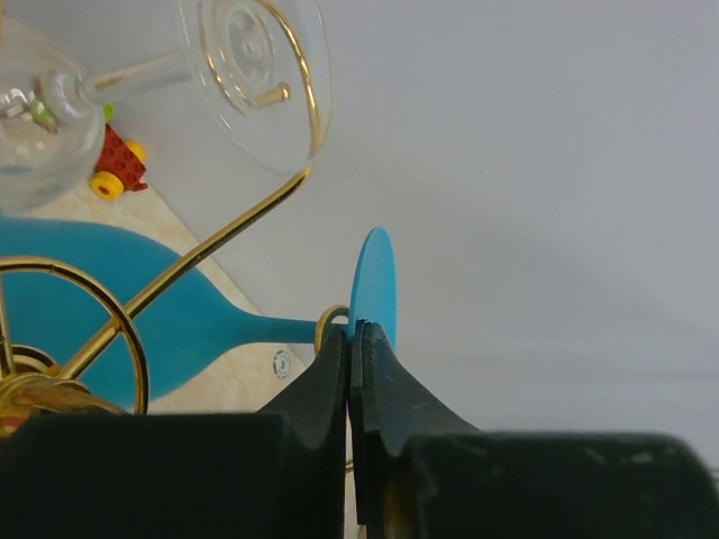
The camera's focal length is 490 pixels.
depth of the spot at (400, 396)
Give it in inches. 3.5 inches
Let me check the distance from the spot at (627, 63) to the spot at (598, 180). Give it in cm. 10.7 centimetres
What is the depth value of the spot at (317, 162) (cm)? 47.1 centimetres
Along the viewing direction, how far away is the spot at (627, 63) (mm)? 349 millimetres
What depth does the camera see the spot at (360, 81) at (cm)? 40.0 centimetres
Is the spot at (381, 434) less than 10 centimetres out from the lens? yes
